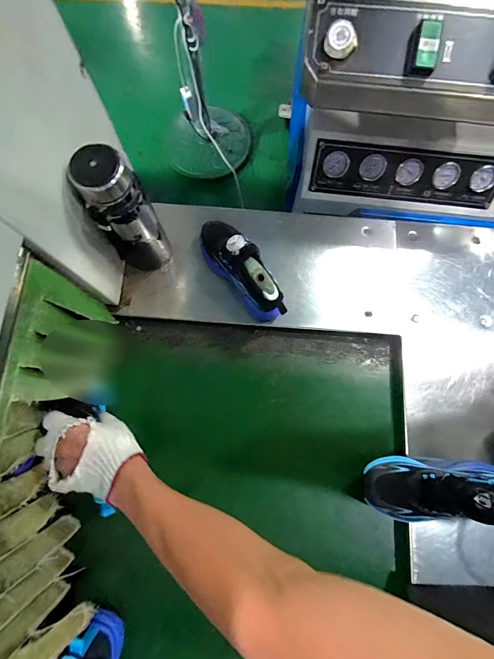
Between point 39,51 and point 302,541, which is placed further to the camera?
point 302,541

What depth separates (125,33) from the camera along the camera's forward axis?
1.948 m

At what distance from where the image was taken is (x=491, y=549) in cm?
51.5

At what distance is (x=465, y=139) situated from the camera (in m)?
0.635

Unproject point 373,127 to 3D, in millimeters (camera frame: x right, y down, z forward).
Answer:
(257, -410, 639)

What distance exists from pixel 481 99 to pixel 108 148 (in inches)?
19.72

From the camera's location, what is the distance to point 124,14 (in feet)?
6.041

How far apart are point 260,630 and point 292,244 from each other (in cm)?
55.1

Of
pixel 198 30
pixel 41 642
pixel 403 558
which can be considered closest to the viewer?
pixel 41 642

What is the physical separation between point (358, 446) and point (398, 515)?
12.5 cm

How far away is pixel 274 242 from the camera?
61.3 centimetres

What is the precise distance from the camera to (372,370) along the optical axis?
597 millimetres

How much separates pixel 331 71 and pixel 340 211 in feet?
1.197

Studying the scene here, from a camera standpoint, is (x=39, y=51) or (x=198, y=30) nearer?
(x=39, y=51)

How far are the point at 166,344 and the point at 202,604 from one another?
393mm

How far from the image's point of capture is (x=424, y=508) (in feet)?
1.532

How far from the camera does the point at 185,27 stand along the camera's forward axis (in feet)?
3.276

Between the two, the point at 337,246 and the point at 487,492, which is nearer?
the point at 487,492

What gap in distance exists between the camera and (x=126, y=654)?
0.582 metres

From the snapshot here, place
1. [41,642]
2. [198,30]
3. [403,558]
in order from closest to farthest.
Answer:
[41,642] → [403,558] → [198,30]

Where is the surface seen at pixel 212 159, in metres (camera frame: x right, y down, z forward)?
(-0.161, -0.786, 1.454)

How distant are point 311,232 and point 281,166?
3.521 feet

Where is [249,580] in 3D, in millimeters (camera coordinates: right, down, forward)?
(2, 218, 274)
